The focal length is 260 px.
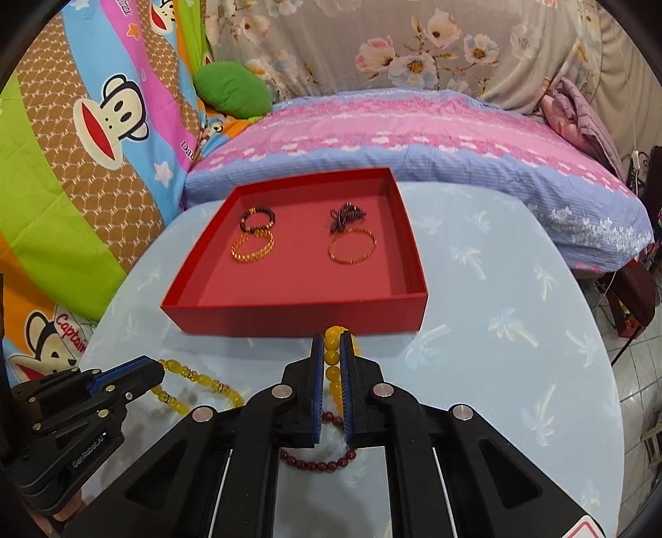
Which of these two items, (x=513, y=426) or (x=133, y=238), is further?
(x=133, y=238)

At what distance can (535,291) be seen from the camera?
0.215 meters

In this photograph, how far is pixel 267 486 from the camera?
41 millimetres

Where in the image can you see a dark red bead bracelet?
[319,459]

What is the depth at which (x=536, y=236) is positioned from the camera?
27.1 cm

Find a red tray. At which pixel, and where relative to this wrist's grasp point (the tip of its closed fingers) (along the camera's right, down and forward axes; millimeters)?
(298, 317), offset (-27, -6, 70)

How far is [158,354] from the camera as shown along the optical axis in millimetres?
231

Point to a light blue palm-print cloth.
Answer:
[496,331]

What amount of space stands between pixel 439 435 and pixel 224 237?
349 millimetres

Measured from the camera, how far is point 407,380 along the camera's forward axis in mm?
185

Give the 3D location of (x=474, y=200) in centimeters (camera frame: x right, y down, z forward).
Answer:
(22.1, -12.2, 34.2)

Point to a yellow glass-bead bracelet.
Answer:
[201,380]

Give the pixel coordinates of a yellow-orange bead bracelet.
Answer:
[332, 364]

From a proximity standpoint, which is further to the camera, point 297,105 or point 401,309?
point 297,105

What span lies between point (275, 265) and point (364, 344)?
145 millimetres

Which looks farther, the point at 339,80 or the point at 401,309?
the point at 339,80

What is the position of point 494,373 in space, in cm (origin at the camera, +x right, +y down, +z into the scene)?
(13.4, 7.9, 17.1)

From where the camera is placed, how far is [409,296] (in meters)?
0.177

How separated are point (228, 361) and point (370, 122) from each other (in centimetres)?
64.9

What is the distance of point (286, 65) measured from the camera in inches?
33.27

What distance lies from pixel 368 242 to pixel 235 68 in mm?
973

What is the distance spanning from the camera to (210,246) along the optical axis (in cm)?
30.3
